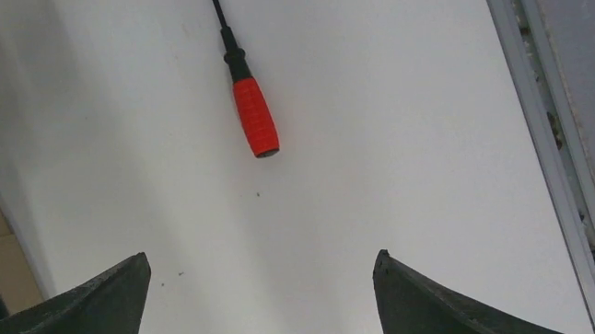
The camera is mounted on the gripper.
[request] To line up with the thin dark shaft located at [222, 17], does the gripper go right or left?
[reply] left
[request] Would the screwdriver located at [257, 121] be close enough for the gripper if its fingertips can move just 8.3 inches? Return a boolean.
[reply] true
